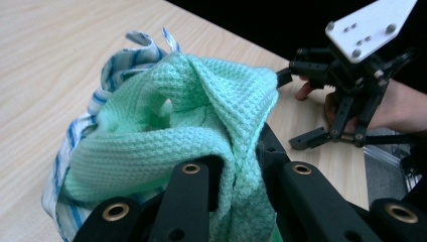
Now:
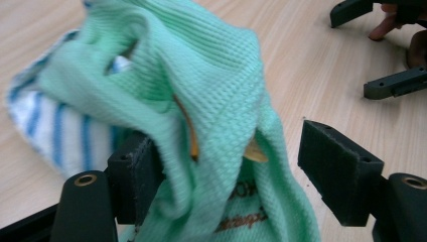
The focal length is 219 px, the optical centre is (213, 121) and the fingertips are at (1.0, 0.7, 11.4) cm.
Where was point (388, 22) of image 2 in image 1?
[306, 87]
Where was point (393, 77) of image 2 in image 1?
[306, 135]
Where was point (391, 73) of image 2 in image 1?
[312, 127]
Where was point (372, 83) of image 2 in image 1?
[293, 140]
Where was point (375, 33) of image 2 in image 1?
[299, 95]
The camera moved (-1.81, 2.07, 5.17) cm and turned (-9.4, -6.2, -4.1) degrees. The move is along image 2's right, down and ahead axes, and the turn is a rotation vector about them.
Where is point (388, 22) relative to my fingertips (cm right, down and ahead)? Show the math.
In image 1: (306, 87)
Lens distortion: small
With the camera's turn undone = (306, 87) rotated by (9.4, 6.2, 4.1) degrees = (344, 54)
Parallax in x = 344 − 388 = -44 px
Pixels from centre = 344 − 213 = 131 px
Depth = (focal length × move right − pixels from centre × move ahead) / parallax = (219 × (-1.81) − 131 × 5.17) / (-44) = (-396.39 − 677.27) / (-44) = -1073.66 / (-44) = 24.4 cm
Right of the camera ≈ 19.7 cm
Down from the camera ≈ -11.0 cm
From the fingertips = (right, down, depth) − fingertips = (19.7, -11.0, 24.4) − (1.0, 0.7, 11.4) = (18.7, -11.7, 13.0) cm
If I closed now, would that point be between the fingertips? no
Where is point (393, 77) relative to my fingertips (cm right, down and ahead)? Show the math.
In image 1: (306, 135)
Lens distortion: small
With the camera's turn undone = (306, 135) rotated by (9.4, 6.2, 4.1) degrees = (335, 107)
Parallax in x = 335 − 393 = -58 px
Pixels from centre = 335 − 213 = 122 px
Depth = (focal length × move right − pixels from centre × move ahead) / parallax = (219 × (-1.81) − 122 × 5.17) / (-58) = (-396.39 − 630.74) / (-58) = -1027.13 / (-58) = 17.7 cm
Right of the camera ≈ 14.7 cm
Down from the camera ≈ -3.6 cm
From the fingertips = (right, down, depth) − fingertips = (14.7, -3.6, 17.7) − (1.0, 0.7, 11.4) = (13.7, -4.3, 6.3) cm
If I closed now, would that point be between the fingertips? no
